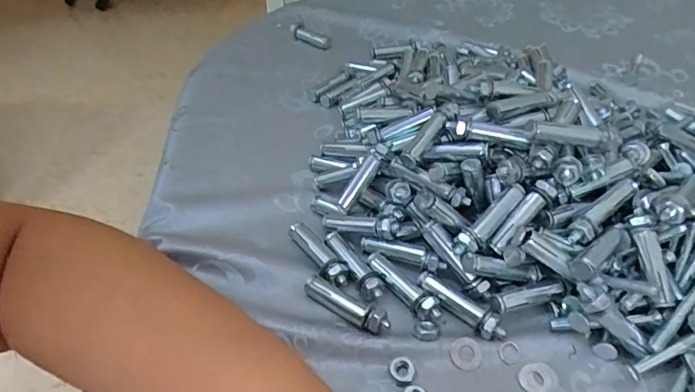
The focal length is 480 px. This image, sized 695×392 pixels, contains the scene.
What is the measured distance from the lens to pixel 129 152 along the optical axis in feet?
5.091

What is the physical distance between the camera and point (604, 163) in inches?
10.95

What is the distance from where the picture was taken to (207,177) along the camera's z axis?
364 mm

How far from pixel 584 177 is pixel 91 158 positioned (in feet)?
5.362

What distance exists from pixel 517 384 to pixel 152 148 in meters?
1.505

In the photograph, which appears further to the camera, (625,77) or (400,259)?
(625,77)

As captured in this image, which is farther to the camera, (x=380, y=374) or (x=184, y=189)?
(x=184, y=189)

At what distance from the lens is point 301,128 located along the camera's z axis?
404 millimetres

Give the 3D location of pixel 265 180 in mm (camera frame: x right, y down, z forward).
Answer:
(-62, -12, 358)

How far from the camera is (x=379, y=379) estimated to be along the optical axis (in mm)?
247

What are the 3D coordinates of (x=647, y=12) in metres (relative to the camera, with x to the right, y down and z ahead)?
(0.344, -0.210, 0.545)

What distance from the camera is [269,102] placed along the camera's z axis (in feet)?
1.430

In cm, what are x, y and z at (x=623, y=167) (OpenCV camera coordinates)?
(16.4, -1.7, 28.2)

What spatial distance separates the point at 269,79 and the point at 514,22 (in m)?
0.291

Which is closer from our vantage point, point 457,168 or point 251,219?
point 457,168

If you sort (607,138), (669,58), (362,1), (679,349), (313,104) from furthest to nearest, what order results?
(362,1) → (669,58) → (313,104) → (607,138) → (679,349)

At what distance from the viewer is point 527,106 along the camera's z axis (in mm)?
302

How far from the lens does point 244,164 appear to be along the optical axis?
1.234 ft

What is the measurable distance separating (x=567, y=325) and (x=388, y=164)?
140 millimetres

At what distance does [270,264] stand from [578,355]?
0.597ft

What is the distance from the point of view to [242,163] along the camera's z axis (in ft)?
1.241

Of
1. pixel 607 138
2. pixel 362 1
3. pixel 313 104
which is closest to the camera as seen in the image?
pixel 607 138

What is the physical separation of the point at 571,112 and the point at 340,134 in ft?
0.584
